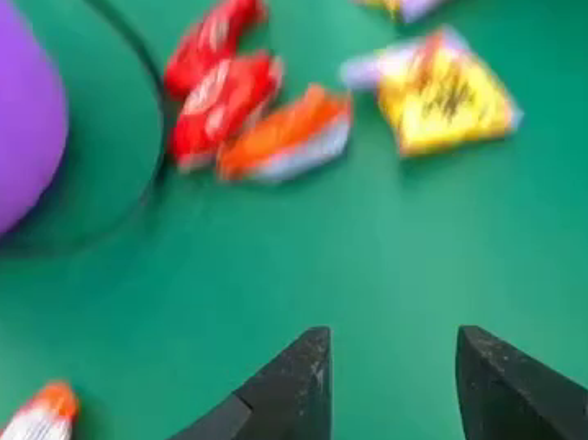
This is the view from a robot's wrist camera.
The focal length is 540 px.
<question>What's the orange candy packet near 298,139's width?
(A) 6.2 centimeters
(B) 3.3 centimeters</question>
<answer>(B)</answer>
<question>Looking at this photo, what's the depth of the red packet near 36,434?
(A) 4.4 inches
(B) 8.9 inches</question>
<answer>(B)</answer>
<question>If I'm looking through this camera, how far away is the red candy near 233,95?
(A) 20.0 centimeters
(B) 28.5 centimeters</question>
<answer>(B)</answer>
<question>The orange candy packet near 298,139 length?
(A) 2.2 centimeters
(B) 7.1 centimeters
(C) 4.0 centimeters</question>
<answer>(B)</answer>
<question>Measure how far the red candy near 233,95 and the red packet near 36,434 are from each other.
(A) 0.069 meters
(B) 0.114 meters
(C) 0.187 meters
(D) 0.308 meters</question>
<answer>(C)</answer>
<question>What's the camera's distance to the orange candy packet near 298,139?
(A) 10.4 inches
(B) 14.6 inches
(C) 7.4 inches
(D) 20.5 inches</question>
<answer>(A)</answer>
